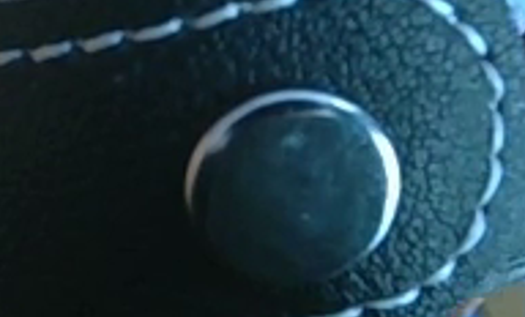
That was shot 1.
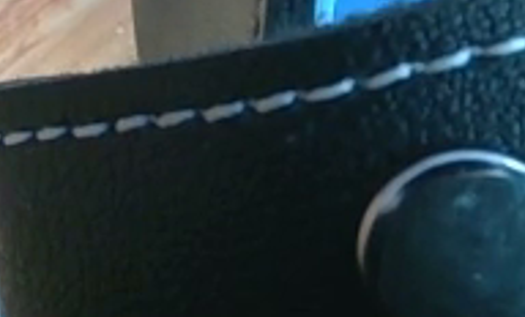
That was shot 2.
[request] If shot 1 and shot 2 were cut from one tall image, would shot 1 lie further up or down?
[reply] Down.
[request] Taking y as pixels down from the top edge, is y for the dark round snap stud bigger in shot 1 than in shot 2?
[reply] No.
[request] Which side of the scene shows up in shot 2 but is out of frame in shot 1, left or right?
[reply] Left.
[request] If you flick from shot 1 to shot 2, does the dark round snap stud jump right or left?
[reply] Right.
